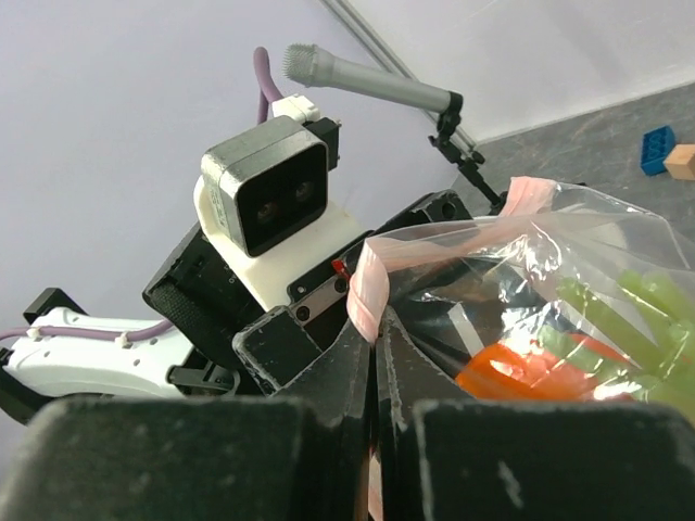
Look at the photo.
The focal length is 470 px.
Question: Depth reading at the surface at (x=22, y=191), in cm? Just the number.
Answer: 73.9

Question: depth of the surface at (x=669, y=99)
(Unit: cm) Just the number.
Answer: 63.2

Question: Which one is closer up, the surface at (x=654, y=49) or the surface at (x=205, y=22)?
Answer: surface at (x=654, y=49)

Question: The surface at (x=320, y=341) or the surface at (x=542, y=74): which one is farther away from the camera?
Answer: surface at (x=542, y=74)

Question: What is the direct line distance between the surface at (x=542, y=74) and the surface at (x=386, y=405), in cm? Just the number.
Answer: 86.9

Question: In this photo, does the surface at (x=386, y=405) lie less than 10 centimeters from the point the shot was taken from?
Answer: Yes.

